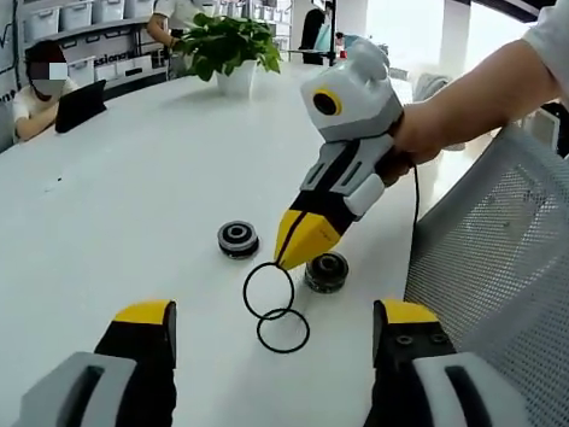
one of the wheels how wide
[a] 1.7 inches [b] 0.8 inches
=> a
I'd like the distance from the camera to the wheels.
[a] 10.1 inches [b] 14.7 inches
=> a
